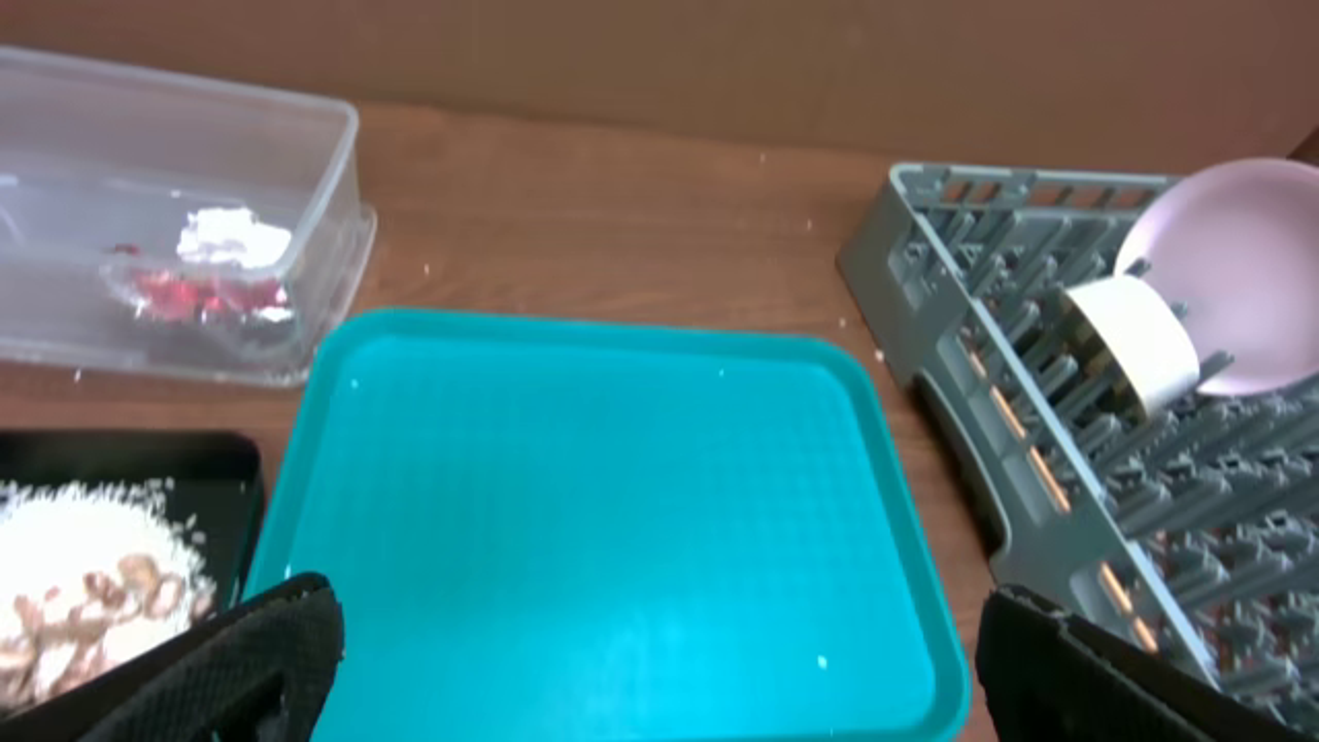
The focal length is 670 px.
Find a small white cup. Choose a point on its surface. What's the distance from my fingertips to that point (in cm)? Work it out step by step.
Where the fingertips would meet: at (654, 610), depth ~ 9.5 cm
Small white cup: at (1124, 310), depth ~ 49.3 cm
Forward = object depth - fingertip depth = 49.3 - 9.5 = 39.8 cm
Right of the fingertips ~ 34.5 cm
Down from the fingertips ~ -8.1 cm
Total distance = sqrt(forward**2 + right**2 + down**2) = sqrt(39.8**2 + 34.5**2 + (-8.1)**2) = 53.3 cm
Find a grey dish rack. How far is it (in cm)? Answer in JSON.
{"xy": [1146, 512], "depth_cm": 43.0}
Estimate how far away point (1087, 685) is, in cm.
7.2
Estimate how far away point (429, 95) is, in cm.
67.5
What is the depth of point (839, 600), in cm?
42.7
